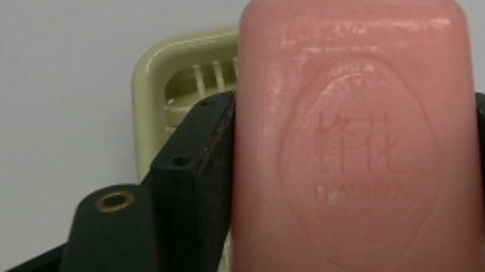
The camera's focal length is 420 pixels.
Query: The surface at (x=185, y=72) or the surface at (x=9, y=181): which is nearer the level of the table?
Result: The surface at (x=9, y=181)
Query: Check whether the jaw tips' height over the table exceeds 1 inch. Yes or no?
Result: Yes
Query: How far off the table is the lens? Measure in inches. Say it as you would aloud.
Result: Seven inches
